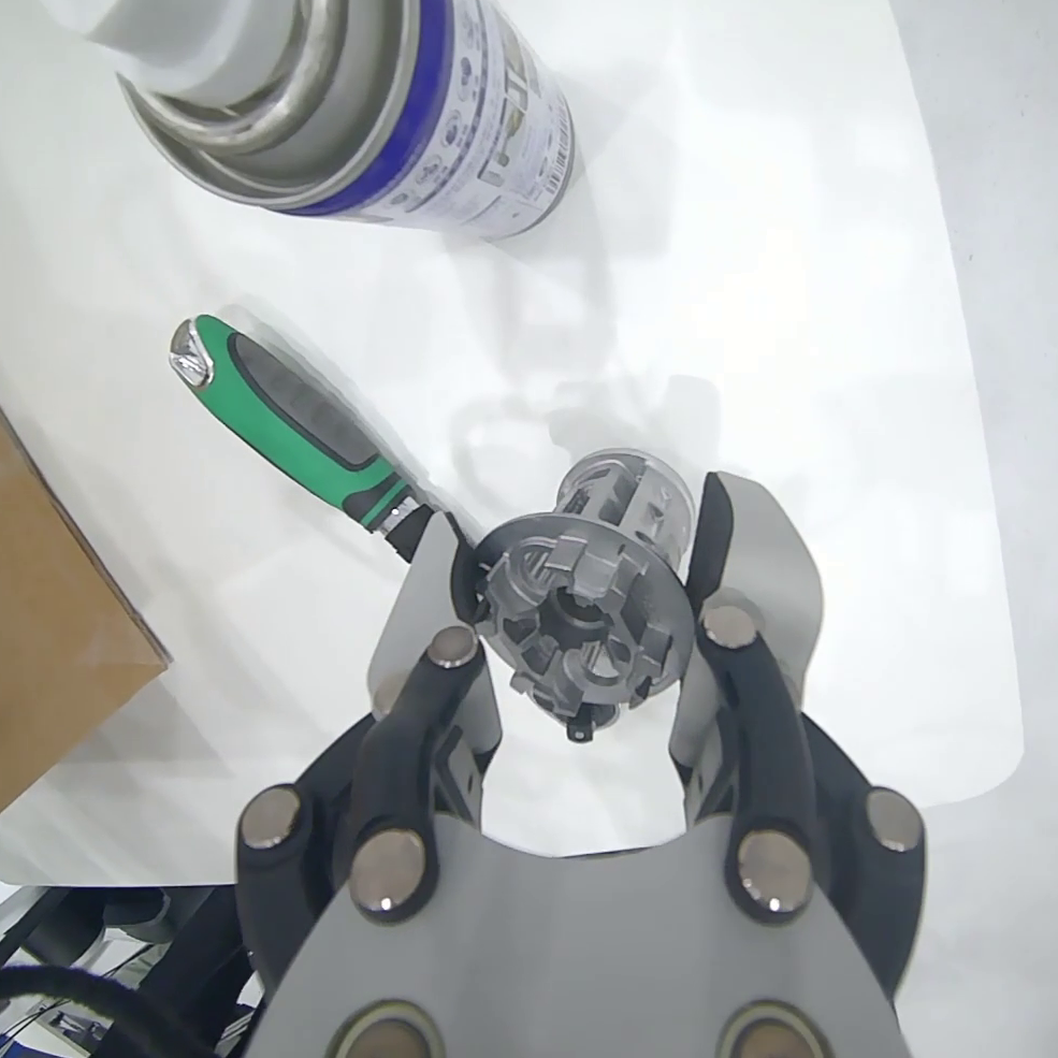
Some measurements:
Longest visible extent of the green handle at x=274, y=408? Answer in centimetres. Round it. Physically, the green handle at x=274, y=408 is about 8cm in length.
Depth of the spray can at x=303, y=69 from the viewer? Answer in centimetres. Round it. Looking through the camera, the spray can at x=303, y=69 is about 5cm away.
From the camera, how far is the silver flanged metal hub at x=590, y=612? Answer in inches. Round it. The estimated depth of the silver flanged metal hub at x=590, y=612 from the camera is 4in.
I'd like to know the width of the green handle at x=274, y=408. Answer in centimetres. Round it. The span of the green handle at x=274, y=408 from edge to edge is 3cm.
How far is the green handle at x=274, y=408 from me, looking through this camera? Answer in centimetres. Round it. From the viewpoint of this photo, the green handle at x=274, y=408 is 16cm away.
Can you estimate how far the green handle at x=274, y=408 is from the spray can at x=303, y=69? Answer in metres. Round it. From the spray can at x=303, y=69 to the green handle at x=274, y=408 it is 0.13m.
